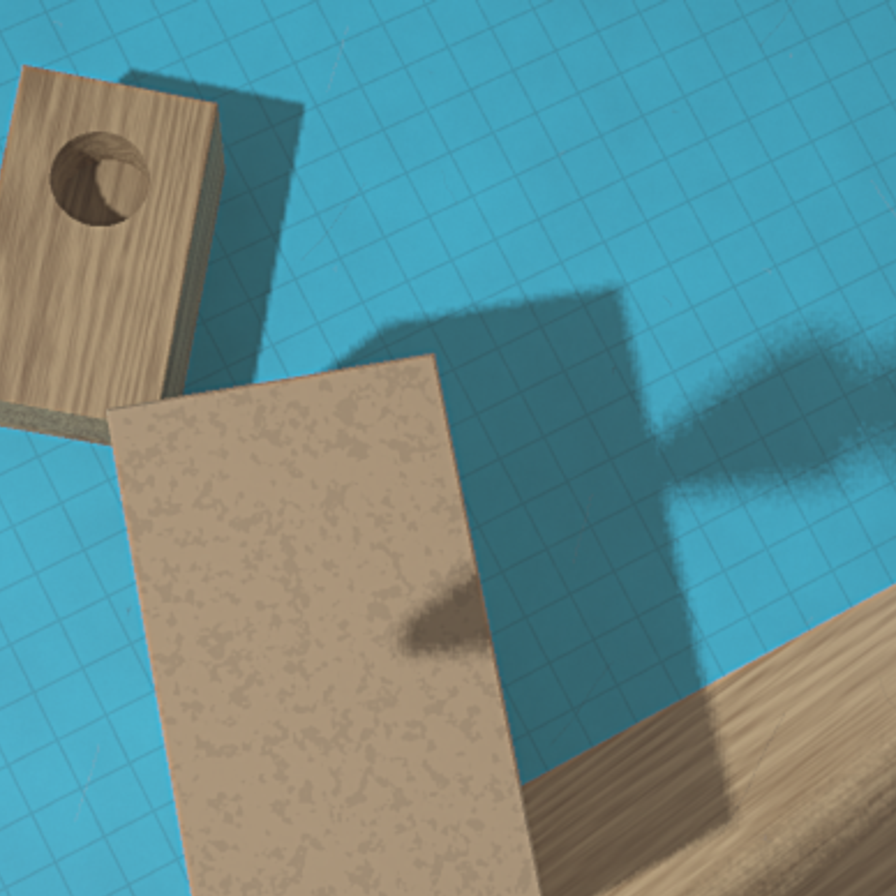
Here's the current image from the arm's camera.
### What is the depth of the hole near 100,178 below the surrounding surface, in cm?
1.9

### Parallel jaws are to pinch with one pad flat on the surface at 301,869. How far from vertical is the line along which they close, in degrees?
0

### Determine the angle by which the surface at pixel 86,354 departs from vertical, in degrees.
90

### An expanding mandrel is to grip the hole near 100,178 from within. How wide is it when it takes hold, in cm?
2.9

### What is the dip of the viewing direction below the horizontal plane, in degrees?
76

